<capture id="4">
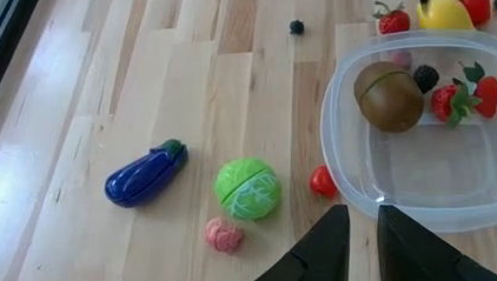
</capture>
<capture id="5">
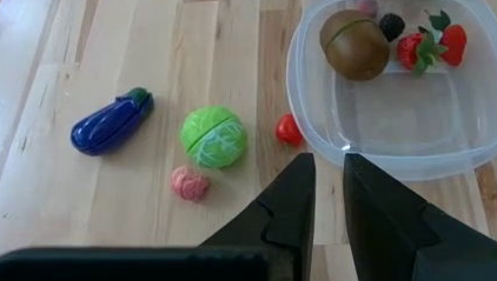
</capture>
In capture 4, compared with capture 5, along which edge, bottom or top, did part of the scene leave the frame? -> bottom
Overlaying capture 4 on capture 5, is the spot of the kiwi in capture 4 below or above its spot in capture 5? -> below
